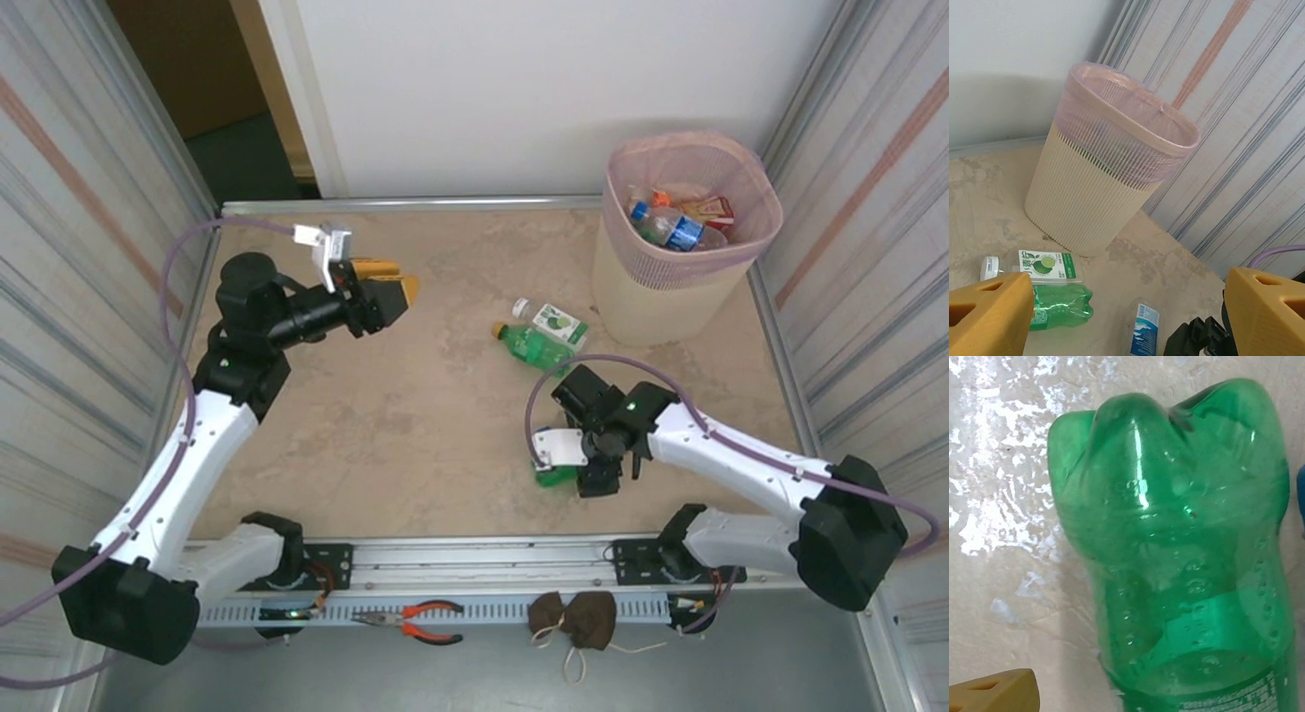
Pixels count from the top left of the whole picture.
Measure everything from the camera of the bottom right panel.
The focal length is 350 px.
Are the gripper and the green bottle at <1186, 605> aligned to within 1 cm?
Nope
